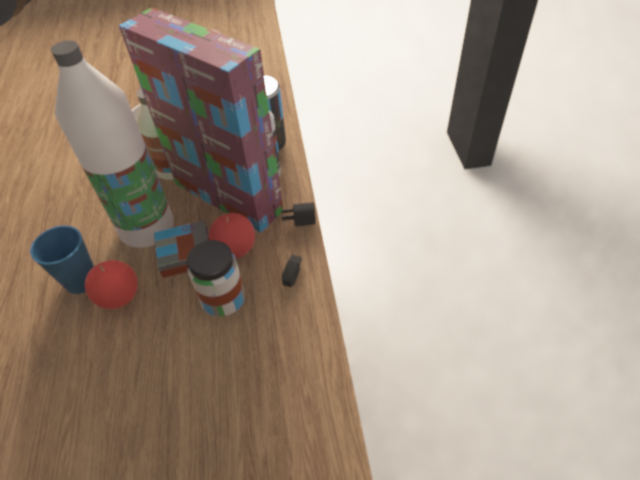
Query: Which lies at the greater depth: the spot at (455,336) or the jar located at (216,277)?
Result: The spot at (455,336)
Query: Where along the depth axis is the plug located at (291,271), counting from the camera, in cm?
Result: Roughly 74.0 centimetres
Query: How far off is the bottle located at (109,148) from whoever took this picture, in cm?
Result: Roughly 65.8 centimetres
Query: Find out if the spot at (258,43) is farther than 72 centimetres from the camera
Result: Yes
